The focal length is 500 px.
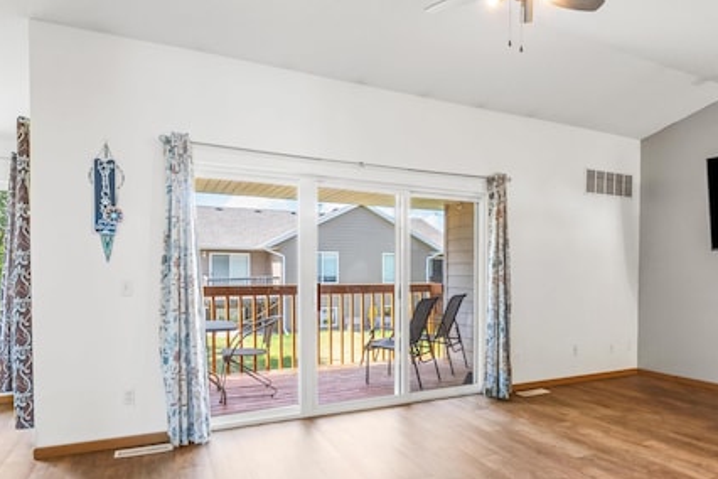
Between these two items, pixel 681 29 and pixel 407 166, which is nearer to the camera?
pixel 681 29

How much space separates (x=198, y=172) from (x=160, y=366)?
1450 millimetres

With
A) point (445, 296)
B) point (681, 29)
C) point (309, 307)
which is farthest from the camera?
point (445, 296)

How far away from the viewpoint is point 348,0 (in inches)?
131

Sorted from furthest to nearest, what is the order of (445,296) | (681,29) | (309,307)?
(445,296), (309,307), (681,29)

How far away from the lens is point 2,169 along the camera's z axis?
534 cm

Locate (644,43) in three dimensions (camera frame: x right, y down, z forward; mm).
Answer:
(2226, -1529, 3625)

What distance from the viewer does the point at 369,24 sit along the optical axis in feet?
11.8

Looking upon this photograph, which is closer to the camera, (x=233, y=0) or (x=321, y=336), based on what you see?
(x=233, y=0)

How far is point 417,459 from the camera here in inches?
130

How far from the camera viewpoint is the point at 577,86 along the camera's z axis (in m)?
4.49

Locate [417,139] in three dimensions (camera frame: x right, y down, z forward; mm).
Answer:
(561, -933, 4605)

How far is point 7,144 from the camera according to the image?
539 cm

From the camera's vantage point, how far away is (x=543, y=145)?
5147mm

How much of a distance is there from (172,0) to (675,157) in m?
5.18

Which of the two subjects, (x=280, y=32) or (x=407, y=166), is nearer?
(x=280, y=32)

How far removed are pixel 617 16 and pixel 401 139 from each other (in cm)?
200

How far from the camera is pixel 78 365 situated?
361cm

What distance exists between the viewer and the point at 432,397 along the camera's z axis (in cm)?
470

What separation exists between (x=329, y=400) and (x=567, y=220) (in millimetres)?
3113

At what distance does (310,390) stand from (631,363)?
3.92 m

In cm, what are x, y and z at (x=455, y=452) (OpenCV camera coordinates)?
(68, 148, 340)

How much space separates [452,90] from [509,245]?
1.61 metres
